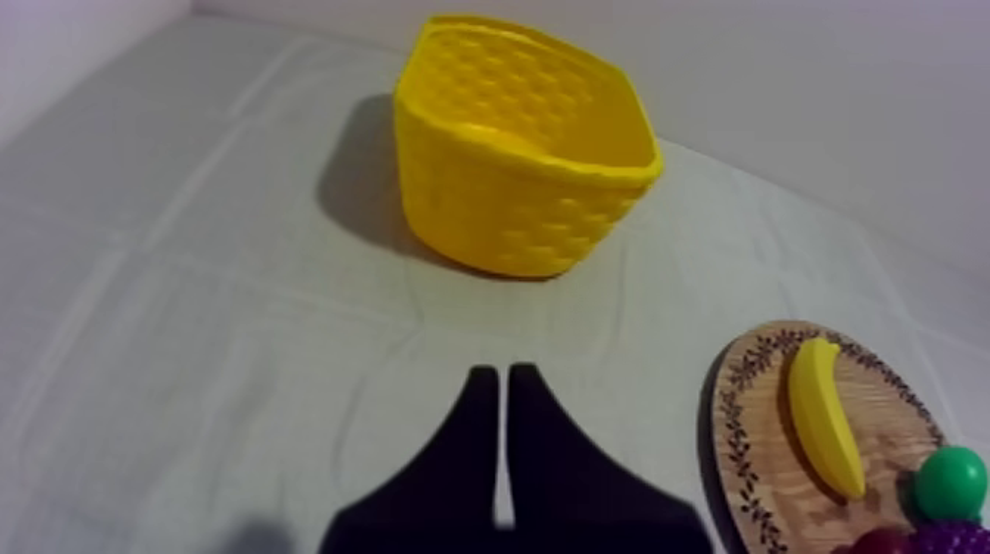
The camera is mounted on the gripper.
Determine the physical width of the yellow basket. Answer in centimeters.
~17.5 cm
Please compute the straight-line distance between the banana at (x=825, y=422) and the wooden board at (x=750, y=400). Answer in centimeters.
~6.3 cm
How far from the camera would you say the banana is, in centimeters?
~35.9 cm
